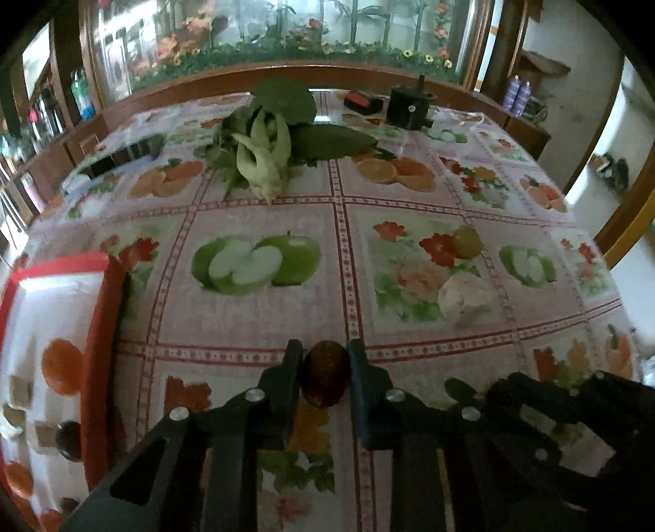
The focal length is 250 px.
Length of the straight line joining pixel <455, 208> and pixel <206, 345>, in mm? 227 mm
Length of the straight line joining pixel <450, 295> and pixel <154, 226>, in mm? 224 mm
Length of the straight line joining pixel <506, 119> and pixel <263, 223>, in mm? 1341 mm
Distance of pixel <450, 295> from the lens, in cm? 13.4 cm
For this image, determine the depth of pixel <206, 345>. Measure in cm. 12.4 cm
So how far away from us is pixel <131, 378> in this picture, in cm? 10.7 cm
